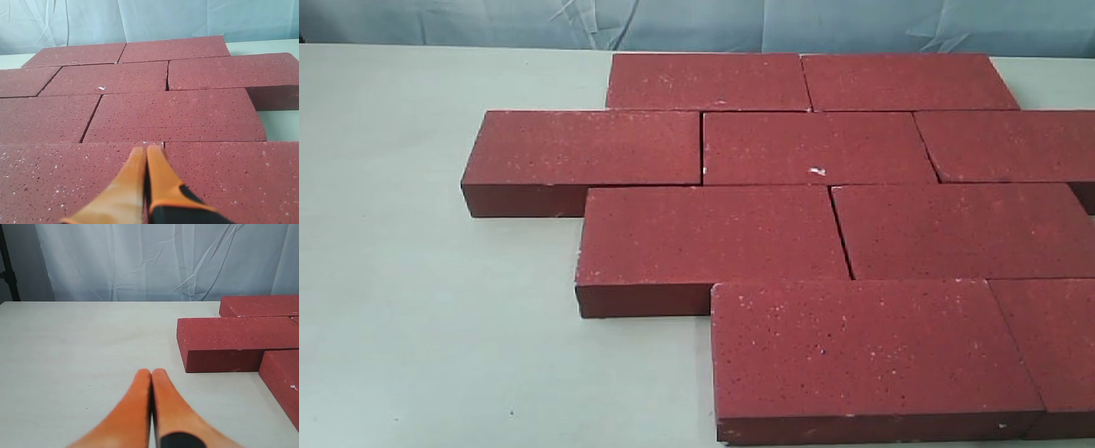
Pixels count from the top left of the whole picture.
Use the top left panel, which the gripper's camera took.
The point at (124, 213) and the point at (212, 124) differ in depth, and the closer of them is the point at (124, 213).
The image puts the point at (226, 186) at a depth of 0.235 m.
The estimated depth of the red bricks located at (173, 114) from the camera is 0.335 m.
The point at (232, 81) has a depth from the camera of 0.388 m.
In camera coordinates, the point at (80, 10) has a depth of 0.696 m.
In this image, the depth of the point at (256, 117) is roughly 0.309 m.
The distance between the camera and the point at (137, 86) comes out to 0.412 m.
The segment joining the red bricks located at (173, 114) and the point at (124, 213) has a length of 0.276 m.
